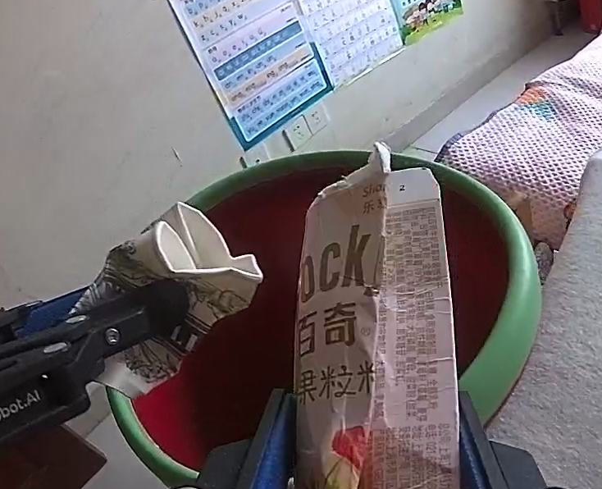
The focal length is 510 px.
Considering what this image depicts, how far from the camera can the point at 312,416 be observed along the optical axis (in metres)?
0.103

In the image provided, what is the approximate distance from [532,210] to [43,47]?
1168 millimetres

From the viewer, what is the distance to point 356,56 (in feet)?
5.486

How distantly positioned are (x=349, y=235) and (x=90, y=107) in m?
1.284

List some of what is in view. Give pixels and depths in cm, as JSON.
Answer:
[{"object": "torn snack box", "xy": [384, 354], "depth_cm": 10.1}]

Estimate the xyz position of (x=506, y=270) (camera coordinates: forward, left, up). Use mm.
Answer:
(228, -98, -12)

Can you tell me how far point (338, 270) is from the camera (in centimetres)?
11.8

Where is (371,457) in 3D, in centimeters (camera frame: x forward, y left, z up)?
(9.1, -1.3, -4.1)

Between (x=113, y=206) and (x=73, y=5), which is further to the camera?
(x=113, y=206)

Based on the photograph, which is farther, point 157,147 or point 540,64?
point 540,64

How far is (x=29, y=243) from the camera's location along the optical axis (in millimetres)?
1213

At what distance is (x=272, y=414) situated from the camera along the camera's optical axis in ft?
0.338

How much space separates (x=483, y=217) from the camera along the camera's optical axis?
26.0 centimetres

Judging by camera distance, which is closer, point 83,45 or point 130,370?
point 130,370

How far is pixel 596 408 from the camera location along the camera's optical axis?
19.3 cm

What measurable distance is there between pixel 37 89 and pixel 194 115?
1.533 feet

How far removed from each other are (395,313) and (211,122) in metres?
1.413

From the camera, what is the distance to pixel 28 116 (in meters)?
1.117
